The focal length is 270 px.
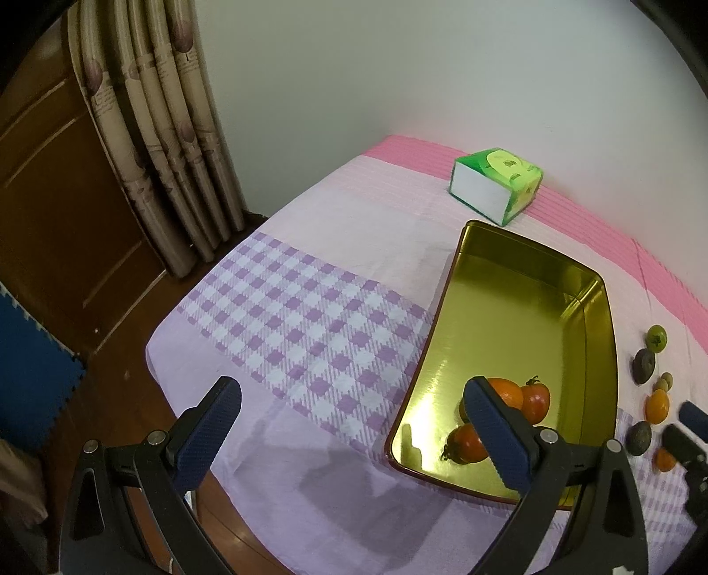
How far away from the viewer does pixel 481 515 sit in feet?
0.451

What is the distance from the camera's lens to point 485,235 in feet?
0.825

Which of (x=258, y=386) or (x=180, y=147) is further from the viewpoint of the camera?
(x=180, y=147)

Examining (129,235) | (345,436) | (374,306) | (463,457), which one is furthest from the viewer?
(129,235)

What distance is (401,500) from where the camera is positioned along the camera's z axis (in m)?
0.152

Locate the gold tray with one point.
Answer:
(593, 309)

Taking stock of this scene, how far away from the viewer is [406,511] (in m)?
0.147

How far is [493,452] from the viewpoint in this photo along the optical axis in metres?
0.075

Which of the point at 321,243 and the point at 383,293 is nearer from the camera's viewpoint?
the point at 383,293

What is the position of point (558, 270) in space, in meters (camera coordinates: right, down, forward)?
(0.224, -0.032, 0.233)

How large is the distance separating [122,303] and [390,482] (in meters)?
1.256

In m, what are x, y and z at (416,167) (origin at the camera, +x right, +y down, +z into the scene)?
(0.109, -0.225, 0.411)

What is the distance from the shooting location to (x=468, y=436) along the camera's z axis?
0.506 feet

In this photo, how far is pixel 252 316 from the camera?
0.823 feet

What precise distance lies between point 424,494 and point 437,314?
13.3 centimetres

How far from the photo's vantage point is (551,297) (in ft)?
0.800

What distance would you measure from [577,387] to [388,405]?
0.189 m

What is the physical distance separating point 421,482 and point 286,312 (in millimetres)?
186
